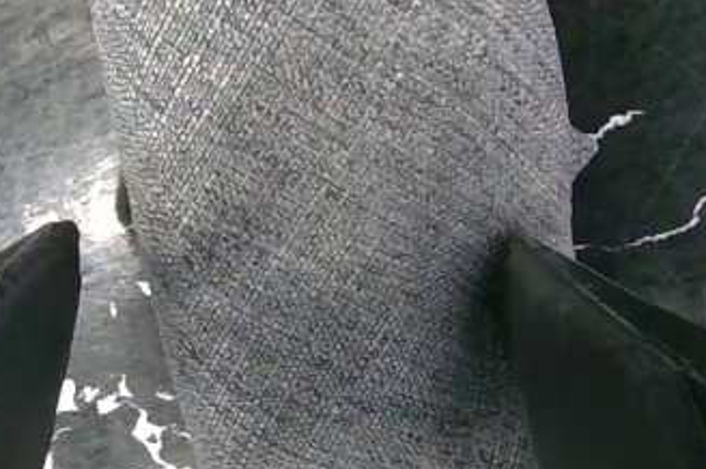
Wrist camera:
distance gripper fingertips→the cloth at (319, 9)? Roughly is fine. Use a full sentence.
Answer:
The Euclidean distance from the gripper fingertips to the cloth at (319, 9) is 46 millimetres.
